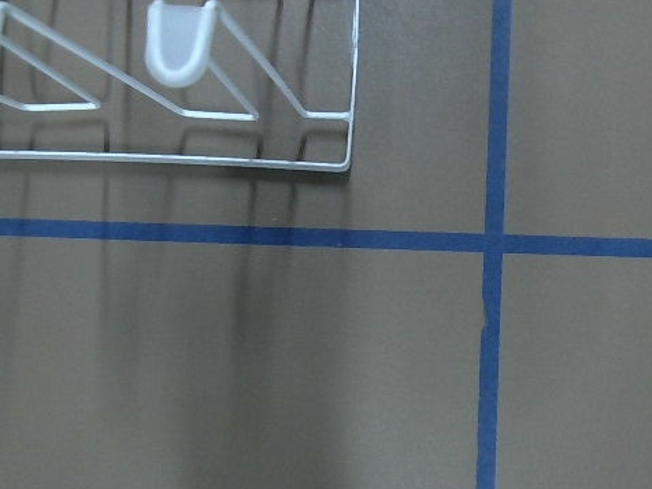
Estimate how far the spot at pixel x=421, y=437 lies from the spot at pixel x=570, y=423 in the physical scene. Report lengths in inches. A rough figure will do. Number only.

3

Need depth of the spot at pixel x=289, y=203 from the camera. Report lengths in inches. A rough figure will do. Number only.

14

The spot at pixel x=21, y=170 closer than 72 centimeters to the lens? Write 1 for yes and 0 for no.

1

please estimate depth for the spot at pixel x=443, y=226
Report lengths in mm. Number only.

338

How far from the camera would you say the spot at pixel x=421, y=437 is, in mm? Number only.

334

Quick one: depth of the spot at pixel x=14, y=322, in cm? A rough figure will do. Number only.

35

